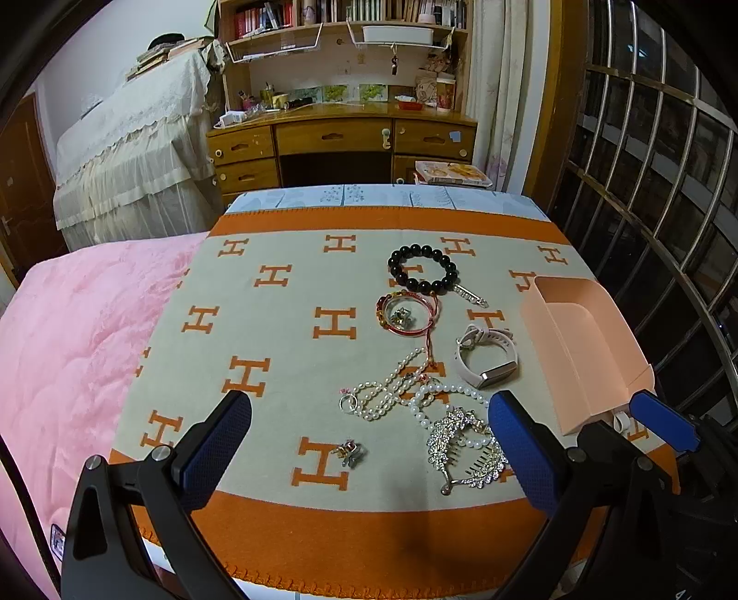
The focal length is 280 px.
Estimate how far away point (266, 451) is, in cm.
21.3
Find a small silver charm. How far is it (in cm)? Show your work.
Position in the image: (460, 290)
Edge pixels: (453, 287), (488, 307)
Span in the image = √((488 - 453)² + (307 - 287)²) = 40 px
Actual span ≈ 4.9 cm
Distance = focal length · actual span / span in the image = 280 · 4.9 / 40 = 34.3 cm
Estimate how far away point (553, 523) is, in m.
0.041
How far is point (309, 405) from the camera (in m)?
0.243
